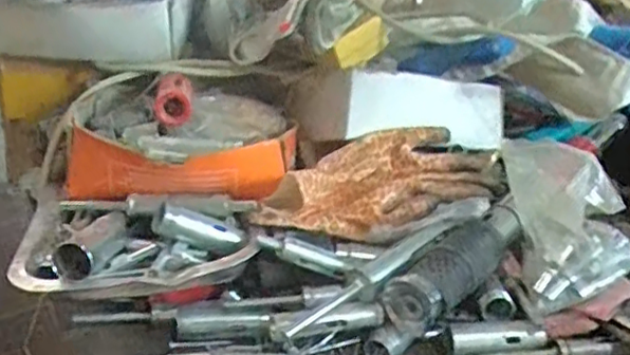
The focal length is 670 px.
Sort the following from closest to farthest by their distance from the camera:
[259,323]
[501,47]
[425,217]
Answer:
1. [259,323]
2. [425,217]
3. [501,47]

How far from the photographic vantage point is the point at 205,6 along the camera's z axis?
2.271 feet

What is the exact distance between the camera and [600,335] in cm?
48.1

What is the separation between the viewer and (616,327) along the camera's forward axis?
0.48 metres

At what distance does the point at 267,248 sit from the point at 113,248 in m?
0.12

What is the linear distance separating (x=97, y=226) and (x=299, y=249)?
6.12 inches

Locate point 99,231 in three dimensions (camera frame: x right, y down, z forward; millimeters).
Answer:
(-163, 41, 509)

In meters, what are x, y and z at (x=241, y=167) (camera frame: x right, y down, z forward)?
(-0.059, -0.008, 0.539)

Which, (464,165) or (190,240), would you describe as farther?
(464,165)

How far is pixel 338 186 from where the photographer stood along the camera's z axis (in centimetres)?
54.4

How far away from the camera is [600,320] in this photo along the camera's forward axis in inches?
18.97

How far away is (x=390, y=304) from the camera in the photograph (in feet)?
1.53

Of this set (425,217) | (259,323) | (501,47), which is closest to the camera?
(259,323)

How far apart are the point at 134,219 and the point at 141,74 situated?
15.8 centimetres

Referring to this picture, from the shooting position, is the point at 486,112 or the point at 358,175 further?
the point at 486,112

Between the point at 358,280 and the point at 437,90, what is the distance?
0.23 metres

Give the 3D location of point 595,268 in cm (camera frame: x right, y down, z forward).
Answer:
(20.6, 6.7, 49.2)

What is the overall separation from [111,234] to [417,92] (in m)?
0.29

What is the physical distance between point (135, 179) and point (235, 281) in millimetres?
111

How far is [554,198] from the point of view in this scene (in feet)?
1.76

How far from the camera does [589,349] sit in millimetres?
475

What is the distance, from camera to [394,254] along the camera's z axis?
0.50m

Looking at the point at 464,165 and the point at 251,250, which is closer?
the point at 251,250
